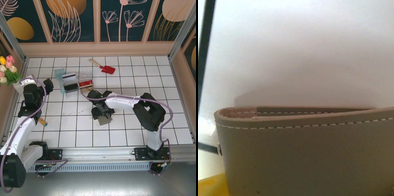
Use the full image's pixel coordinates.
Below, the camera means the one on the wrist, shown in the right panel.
Am I, at my fingertips, closer than 1 cm to the card holder at (314,163)?
(A) Yes (B) No
(B) No
